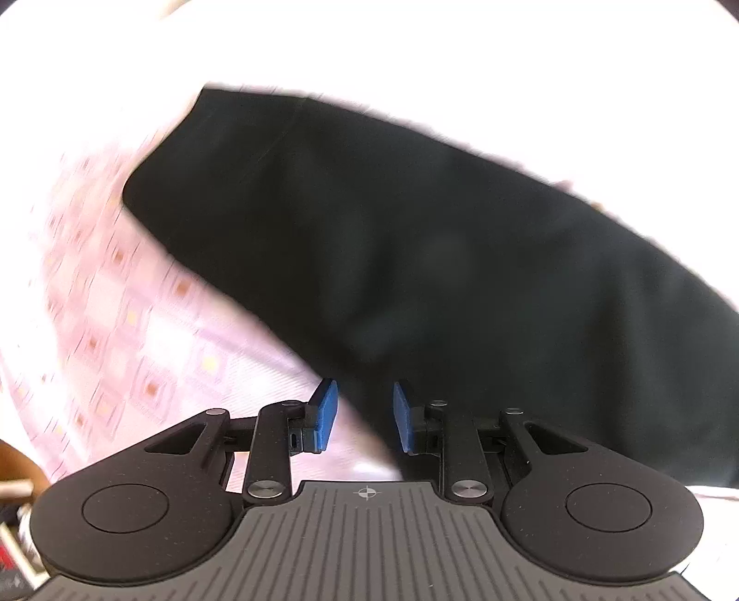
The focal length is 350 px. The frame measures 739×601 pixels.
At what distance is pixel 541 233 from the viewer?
7.51 inches

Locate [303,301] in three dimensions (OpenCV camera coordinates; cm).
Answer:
(-3.8, -0.4, 20.2)

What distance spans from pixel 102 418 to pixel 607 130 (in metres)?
0.493

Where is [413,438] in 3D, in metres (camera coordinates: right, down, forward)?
(0.014, 0.040, 0.098)

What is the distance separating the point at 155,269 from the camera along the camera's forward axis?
23.2 centimetres

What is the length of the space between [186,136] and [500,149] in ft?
0.806

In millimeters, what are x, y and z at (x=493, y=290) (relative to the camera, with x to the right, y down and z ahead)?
(72, -10, 187)

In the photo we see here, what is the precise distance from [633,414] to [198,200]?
1.046 ft

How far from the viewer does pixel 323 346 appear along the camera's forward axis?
0.648 ft

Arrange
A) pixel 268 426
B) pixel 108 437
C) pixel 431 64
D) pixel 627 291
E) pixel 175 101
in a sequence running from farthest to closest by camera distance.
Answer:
pixel 175 101, pixel 431 64, pixel 108 437, pixel 627 291, pixel 268 426

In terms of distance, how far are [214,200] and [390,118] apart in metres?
0.142

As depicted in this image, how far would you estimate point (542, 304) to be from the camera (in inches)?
7.19

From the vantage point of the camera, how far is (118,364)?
22.4 cm

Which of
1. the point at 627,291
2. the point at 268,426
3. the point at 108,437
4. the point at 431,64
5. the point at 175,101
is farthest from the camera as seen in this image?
the point at 175,101

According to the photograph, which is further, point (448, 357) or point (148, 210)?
point (148, 210)

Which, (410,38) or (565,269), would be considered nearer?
(565,269)

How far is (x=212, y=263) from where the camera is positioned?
217 mm

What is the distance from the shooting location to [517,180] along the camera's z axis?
19.9 centimetres

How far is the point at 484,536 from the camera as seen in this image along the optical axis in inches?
1.90

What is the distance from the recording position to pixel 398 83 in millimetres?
237

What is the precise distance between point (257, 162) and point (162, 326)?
13.8cm

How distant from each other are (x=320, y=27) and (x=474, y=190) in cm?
26.2

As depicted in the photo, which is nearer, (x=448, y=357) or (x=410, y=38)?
(x=448, y=357)
